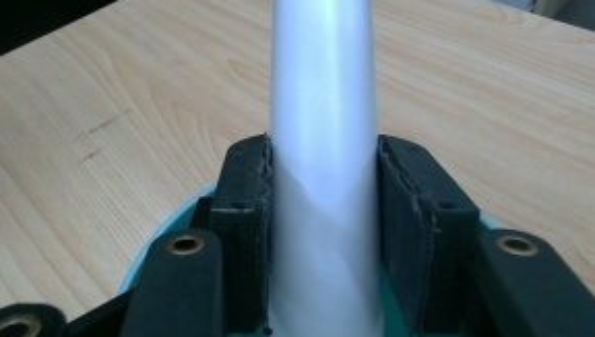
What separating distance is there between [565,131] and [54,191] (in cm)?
28.7

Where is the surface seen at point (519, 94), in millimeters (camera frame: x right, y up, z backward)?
(135, 45, -273)

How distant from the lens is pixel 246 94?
292mm

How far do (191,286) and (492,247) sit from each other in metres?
0.046

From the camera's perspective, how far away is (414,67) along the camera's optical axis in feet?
0.976

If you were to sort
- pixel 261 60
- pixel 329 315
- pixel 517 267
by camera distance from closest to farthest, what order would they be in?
pixel 517 267 → pixel 329 315 → pixel 261 60

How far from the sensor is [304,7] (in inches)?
3.91

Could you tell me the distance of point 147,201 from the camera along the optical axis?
23.9cm

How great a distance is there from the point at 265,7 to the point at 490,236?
0.331m

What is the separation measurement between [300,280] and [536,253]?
0.143ft

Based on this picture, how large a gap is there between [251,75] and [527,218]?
18.8 cm

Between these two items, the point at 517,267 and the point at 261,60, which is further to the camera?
the point at 261,60

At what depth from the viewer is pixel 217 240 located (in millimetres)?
72

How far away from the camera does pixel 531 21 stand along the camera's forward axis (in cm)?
32.3

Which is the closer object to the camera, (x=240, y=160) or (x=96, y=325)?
(x=96, y=325)

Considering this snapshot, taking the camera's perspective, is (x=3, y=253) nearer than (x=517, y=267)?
No

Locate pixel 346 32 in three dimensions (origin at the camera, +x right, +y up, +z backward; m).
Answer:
(0.011, 0.030, -0.098)

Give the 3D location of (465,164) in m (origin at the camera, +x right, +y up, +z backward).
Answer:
(0.089, 0.002, -0.240)

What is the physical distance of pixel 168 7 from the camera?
0.381 m

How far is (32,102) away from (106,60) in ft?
0.199

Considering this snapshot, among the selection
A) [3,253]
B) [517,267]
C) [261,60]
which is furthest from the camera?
[261,60]

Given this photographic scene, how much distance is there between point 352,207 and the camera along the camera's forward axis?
95 mm

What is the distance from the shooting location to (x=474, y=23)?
326 mm
